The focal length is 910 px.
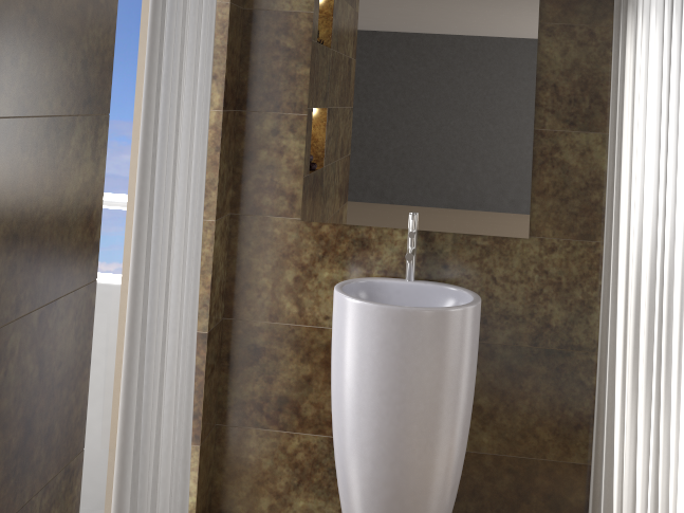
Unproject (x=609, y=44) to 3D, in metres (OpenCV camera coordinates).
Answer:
(0.89, -0.69, 2.98)

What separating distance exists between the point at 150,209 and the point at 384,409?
1.00 metres

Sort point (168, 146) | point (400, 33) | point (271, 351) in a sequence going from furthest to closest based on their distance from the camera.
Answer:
point (271, 351) → point (400, 33) → point (168, 146)

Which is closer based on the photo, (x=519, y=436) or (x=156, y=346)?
(x=156, y=346)

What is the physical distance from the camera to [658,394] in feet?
10.2

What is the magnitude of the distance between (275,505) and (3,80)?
219 centimetres

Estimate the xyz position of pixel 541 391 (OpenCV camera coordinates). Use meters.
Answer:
(0.66, 0.43, 3.19)

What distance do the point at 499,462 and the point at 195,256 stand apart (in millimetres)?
1283

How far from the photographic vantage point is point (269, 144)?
317 cm

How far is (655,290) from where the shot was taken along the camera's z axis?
10.0 feet

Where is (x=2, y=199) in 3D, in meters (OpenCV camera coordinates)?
(-0.57, -0.10, 1.56)

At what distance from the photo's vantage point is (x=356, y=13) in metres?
3.05

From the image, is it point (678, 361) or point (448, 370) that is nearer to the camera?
point (448, 370)

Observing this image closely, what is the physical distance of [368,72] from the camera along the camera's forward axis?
3078 mm

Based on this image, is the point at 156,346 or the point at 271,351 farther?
the point at 271,351

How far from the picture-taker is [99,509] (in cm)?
317

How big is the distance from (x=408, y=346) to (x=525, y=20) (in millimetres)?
1134

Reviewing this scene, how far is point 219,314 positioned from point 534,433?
3.63 feet

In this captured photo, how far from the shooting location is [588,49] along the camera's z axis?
2.99 metres

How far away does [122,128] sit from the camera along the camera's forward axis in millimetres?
2961

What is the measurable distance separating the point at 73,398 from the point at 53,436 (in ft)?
0.33

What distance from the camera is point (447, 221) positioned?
3.13 m

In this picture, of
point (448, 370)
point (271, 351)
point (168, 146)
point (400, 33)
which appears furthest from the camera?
point (271, 351)
